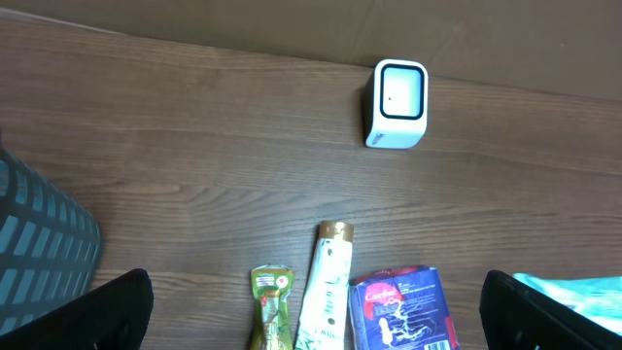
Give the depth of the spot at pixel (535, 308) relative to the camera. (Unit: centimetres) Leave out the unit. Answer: 6.7
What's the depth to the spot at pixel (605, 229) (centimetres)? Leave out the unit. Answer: 56.5
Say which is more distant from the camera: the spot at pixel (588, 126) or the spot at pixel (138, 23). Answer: spot at pixel (588, 126)
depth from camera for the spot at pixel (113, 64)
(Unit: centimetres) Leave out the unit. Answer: 50.7
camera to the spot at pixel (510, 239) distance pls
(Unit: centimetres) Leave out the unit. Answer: 52.7
